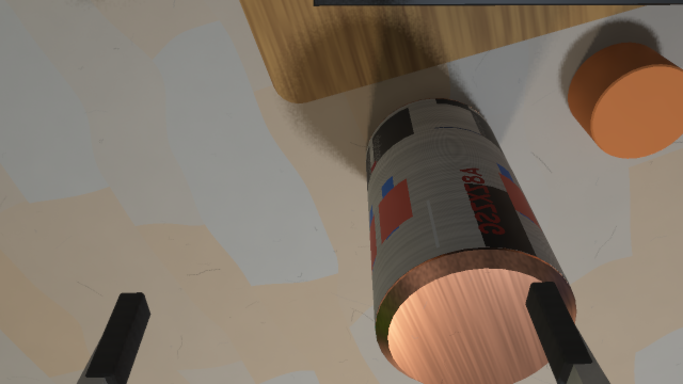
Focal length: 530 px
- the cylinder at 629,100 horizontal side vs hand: right
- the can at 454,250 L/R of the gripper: right
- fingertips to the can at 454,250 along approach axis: 23 mm
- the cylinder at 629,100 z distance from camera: 227 mm
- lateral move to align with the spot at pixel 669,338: right 219 mm
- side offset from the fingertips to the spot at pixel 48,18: left 128 mm
